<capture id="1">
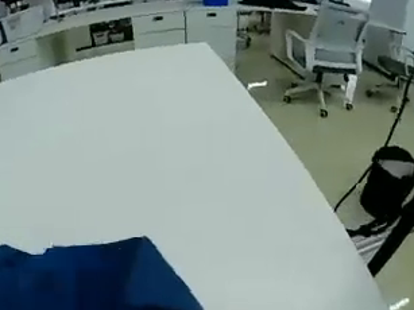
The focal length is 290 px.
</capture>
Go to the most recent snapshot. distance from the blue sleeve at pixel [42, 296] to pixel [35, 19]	2.34 meters
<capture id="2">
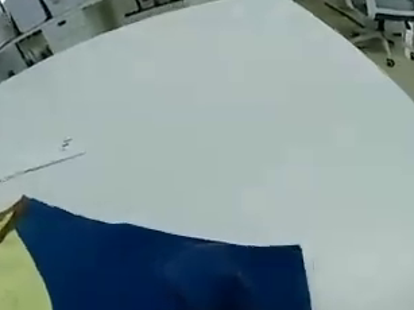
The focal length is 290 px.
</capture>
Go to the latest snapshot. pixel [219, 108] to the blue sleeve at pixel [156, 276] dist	0.24 meters
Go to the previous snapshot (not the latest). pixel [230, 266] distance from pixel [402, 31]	3.48 meters
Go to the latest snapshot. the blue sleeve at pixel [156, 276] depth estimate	0.21 meters
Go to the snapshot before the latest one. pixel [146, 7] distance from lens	2.33 meters
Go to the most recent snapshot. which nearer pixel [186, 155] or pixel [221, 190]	pixel [221, 190]
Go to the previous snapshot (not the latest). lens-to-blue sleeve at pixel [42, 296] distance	0.20 meters
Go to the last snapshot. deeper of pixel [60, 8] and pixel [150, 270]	pixel [60, 8]
